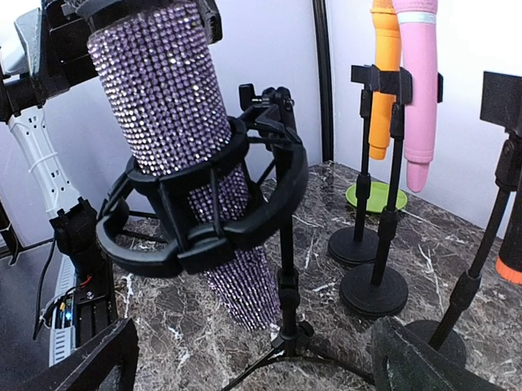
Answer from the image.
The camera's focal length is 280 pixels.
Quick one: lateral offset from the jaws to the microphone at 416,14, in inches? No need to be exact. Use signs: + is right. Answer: 5
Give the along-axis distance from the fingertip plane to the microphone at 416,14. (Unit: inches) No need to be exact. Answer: 6
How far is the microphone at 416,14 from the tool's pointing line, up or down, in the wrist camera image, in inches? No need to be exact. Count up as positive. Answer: 6
